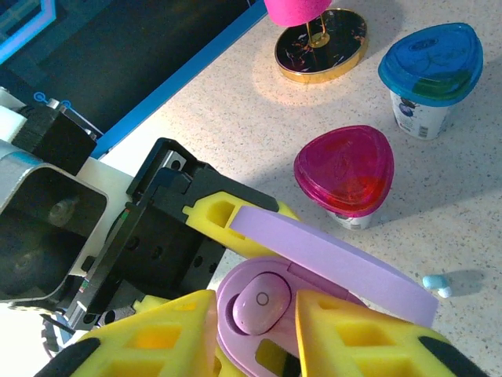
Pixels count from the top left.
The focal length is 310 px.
> If I tell a helper to swap the seated earbud at pixel (x=263, y=301) with the blue lid at pixel (x=431, y=66), in which direction would they carry the seated earbud at pixel (x=263, y=301) across the image, right or left? Format: JSON
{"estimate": "right"}
> Pushing the blue lid at pixel (x=431, y=66) from its right side in the image, would it travel toward the edge or the middle of the photo? Format: JSON
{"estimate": "the middle"}
> In a copy of this image mirrored left-to-right, is the pale blue-grey earbud at pixel (x=437, y=283) to the right or left of the magenta lid at pixel (x=345, y=168)? Format: JSON
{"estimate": "left"}
> In the camera image, which way should you move to go from the magenta lid at pixel (x=345, y=168) toward the pale blue-grey earbud at pixel (x=437, y=283), right or left? Format: JSON
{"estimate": "right"}
